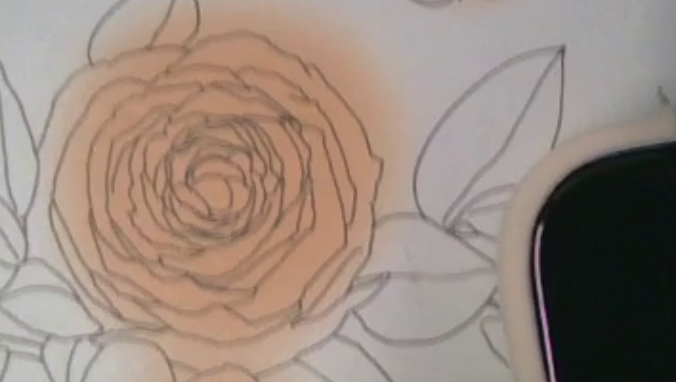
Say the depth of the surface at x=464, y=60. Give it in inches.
3.9in.
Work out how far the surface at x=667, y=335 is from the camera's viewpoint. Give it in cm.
8.5cm.
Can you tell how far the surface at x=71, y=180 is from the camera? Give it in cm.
10.2cm.
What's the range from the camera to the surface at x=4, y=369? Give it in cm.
10.1cm.
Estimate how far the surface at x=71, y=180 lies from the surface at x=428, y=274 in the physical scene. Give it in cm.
4.3cm.
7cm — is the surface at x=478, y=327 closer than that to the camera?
No.
